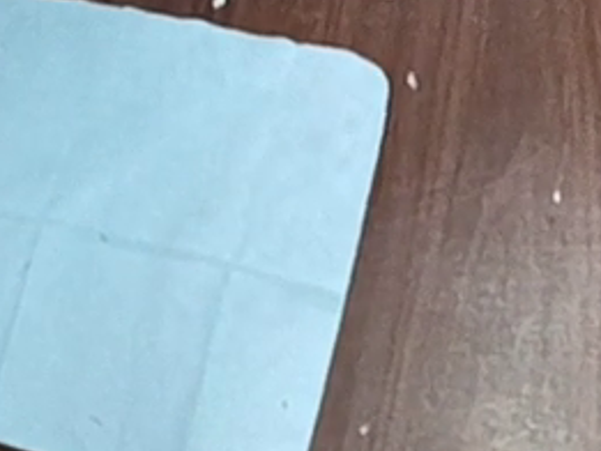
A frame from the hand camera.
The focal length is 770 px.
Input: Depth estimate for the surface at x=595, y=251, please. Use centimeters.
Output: 21.8
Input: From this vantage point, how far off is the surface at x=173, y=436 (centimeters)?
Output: 19.2
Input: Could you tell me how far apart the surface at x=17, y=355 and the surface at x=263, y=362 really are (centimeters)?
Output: 6.7
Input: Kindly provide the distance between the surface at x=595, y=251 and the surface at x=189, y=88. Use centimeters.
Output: 12.9
